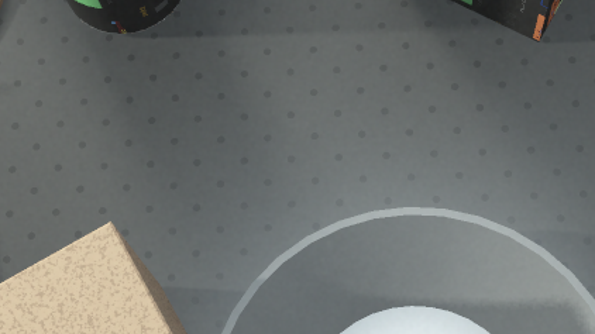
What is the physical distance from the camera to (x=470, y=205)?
476 mm

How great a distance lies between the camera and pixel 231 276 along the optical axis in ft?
1.555

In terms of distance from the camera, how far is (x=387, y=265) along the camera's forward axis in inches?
18.03

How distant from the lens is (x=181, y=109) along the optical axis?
499 millimetres

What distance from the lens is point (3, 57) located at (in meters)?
0.514

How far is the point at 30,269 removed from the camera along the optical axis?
0.390 metres

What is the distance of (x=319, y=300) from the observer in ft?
1.498
